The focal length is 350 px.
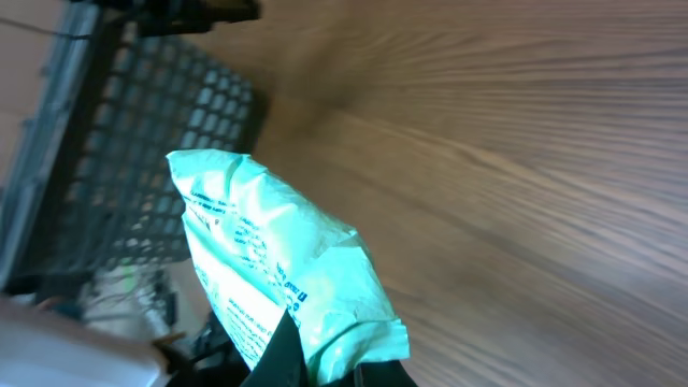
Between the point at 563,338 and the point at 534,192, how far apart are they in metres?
0.122

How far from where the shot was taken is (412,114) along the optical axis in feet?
1.364

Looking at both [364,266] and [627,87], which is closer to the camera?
[364,266]

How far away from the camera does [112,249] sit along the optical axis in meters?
0.510

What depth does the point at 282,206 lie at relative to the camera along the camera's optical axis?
3.93 inches

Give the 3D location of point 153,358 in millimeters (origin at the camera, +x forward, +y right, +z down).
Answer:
(363, -197, 175)

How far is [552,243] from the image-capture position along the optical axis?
29.5cm

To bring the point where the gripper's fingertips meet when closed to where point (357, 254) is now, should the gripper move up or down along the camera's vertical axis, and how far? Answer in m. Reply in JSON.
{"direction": "up", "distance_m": 0.019}

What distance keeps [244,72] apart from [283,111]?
0.596 feet

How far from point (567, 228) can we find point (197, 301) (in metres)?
0.583

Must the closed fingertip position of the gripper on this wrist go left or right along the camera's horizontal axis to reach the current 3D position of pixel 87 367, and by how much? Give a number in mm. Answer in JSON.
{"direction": "left", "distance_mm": 232}

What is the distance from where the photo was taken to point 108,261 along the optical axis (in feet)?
1.682

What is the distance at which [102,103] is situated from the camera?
1.387 ft

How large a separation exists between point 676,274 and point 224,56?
809 mm

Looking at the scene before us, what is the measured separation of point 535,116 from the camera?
325 mm

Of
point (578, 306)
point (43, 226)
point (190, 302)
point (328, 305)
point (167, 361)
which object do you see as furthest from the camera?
point (190, 302)

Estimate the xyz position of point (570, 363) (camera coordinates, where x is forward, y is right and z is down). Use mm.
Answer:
(271, 180, 135)

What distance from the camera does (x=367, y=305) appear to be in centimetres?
8.1

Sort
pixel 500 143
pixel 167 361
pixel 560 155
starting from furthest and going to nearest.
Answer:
pixel 167 361
pixel 500 143
pixel 560 155

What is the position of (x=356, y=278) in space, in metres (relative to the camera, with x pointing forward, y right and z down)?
(0.086, 0.004, 0.021)

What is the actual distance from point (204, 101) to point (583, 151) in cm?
47.5

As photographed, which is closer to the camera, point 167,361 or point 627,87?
point 627,87

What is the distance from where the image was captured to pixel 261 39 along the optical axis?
682 mm

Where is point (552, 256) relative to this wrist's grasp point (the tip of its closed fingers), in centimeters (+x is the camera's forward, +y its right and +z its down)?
(19.9, 17.9, 2.0)

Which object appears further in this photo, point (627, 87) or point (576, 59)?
point (576, 59)

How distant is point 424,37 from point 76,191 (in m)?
0.480

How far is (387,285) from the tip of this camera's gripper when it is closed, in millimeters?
308
